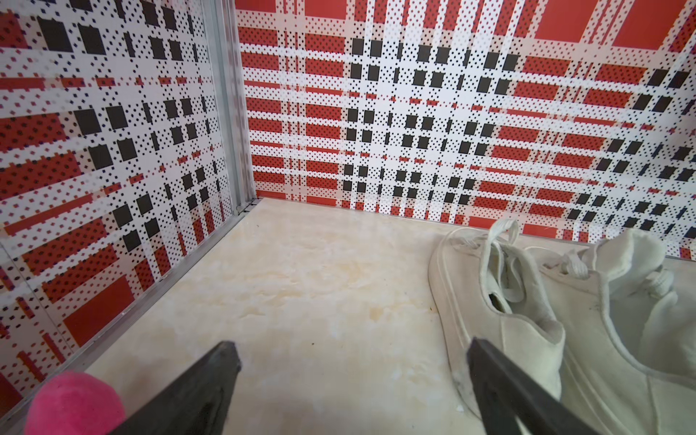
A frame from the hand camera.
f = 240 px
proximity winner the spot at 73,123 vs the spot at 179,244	The spot at 73,123
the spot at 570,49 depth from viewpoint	0.382 m
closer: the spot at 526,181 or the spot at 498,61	The spot at 498,61
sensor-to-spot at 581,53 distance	0.382 m
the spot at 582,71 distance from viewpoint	0.394 m
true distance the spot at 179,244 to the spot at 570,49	0.690 m
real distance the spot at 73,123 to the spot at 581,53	0.666 m
